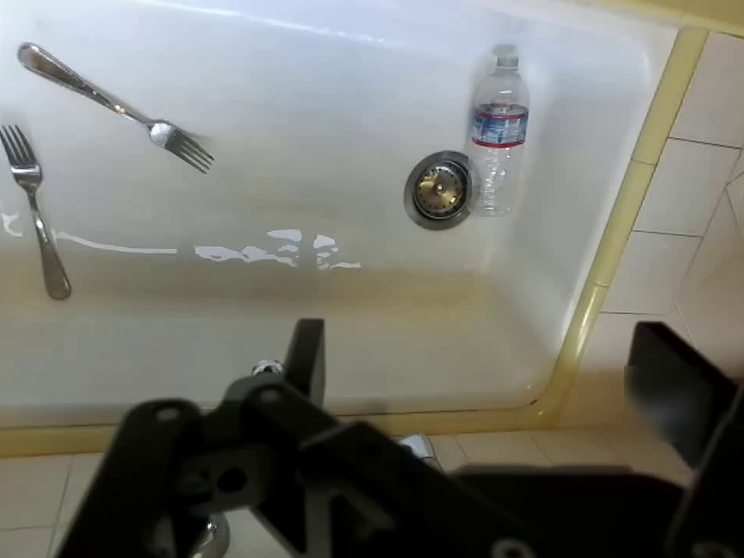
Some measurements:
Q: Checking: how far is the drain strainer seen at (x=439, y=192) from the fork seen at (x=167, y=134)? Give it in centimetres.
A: 35.2 cm
